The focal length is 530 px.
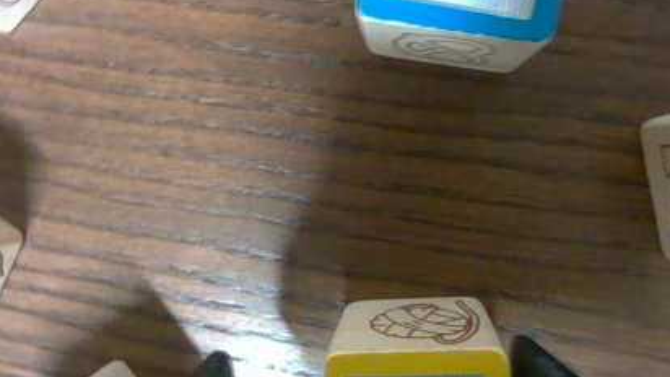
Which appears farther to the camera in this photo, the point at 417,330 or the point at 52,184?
the point at 52,184

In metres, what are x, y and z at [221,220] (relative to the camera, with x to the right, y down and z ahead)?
(-0.025, 0.007, 0.118)

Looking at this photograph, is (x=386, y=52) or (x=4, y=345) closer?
(x=386, y=52)

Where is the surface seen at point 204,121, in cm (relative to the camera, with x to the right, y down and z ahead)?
(-2.8, -1.5, 11.7)

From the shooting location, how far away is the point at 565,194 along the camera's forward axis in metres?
0.107

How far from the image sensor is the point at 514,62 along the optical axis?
0.309ft

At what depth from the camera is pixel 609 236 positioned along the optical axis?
107mm

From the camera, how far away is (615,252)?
0.107m

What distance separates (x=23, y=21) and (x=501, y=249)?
11.7 cm

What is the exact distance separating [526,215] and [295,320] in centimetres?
5.5

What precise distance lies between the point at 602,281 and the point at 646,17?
55 mm

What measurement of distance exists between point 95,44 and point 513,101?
91mm

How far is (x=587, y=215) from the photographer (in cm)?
10.7

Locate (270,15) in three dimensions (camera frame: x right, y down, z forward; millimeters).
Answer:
(-13, -37, 114)

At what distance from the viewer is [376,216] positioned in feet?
0.370

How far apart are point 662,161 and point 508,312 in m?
0.043

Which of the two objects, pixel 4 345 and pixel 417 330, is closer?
pixel 417 330

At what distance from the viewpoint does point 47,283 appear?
0.124 meters

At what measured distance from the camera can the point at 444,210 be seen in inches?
4.36

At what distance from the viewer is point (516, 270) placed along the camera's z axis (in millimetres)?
109

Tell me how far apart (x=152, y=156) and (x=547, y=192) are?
86 millimetres
